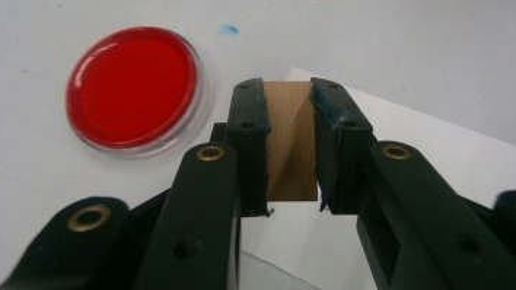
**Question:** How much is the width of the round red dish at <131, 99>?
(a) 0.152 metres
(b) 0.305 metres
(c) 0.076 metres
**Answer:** (c) 0.076 metres

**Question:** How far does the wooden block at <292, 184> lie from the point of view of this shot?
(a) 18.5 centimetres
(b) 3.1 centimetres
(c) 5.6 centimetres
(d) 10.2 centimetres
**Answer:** (d) 10.2 centimetres

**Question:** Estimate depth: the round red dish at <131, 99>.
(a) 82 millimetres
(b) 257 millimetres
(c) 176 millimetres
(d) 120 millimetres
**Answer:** (c) 176 millimetres

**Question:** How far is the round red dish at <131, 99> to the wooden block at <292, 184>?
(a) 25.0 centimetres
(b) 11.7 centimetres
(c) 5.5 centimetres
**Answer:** (b) 11.7 centimetres

